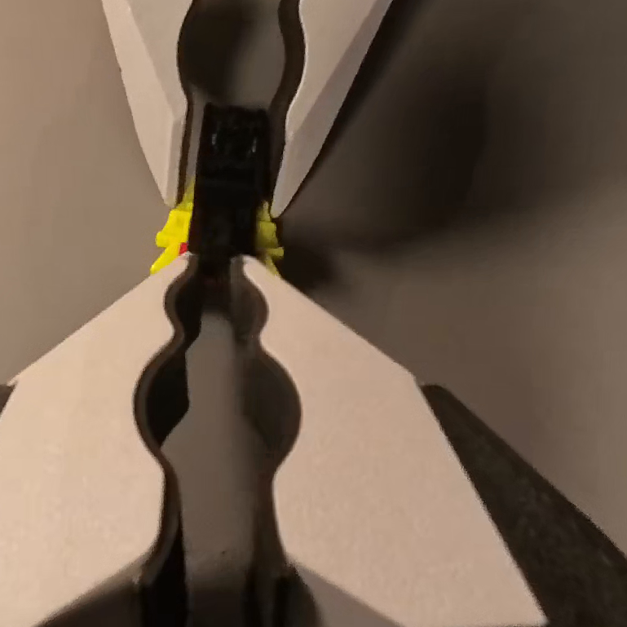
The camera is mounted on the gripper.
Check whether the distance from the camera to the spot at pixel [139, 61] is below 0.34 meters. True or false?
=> true
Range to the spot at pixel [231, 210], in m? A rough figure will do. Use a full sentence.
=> From where the picture was taken, the spot at pixel [231, 210] is about 0.15 meters away.
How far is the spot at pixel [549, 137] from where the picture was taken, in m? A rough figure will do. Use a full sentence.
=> In camera coordinates, the spot at pixel [549, 137] has a depth of 0.20 meters.
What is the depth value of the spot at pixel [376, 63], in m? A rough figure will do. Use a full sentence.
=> Seen from the camera, the spot at pixel [376, 63] lies at a depth of 0.20 meters.
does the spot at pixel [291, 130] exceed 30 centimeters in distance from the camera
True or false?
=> false
